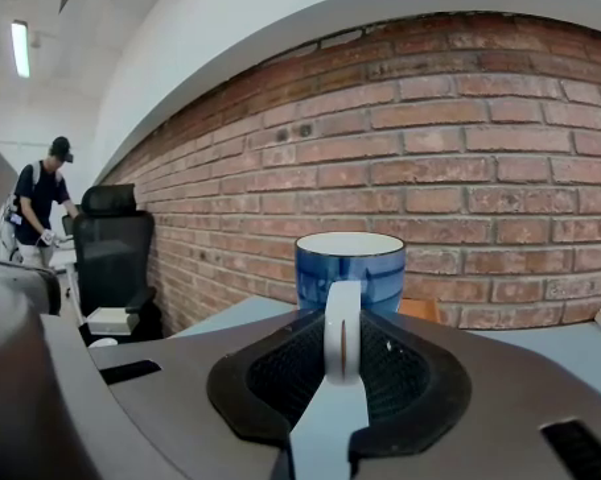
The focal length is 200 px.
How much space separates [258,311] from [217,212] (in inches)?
13.63

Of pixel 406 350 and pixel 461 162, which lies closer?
pixel 406 350

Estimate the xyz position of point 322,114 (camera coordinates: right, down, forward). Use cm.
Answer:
(4.3, -28.7, 40.0)

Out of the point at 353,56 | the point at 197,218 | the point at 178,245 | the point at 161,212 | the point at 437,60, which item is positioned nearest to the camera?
the point at 437,60

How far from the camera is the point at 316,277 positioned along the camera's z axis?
0.390ft

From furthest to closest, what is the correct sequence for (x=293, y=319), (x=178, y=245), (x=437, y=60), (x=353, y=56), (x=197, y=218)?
(x=178, y=245), (x=197, y=218), (x=353, y=56), (x=437, y=60), (x=293, y=319)

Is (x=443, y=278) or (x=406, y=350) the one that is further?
(x=443, y=278)

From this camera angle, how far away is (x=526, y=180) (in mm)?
202

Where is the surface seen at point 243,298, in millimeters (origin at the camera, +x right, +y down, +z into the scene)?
(-181, 186, 637)

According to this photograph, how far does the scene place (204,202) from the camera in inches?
27.19

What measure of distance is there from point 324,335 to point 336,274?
3.4 cm

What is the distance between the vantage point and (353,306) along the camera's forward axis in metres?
0.10

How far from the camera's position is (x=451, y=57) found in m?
0.22

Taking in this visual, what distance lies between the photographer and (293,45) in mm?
358

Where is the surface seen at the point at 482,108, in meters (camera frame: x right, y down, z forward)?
(0.325, -0.236, 0.219)

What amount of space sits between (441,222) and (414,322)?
30.4 cm

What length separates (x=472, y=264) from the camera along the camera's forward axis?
0.933 ft

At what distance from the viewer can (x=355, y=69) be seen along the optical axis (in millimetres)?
335

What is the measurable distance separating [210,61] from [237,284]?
2.157 feet

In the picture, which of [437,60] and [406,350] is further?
[437,60]

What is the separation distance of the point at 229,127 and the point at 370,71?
45.6 cm

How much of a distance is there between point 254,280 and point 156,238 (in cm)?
77.1

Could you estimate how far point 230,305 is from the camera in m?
0.69
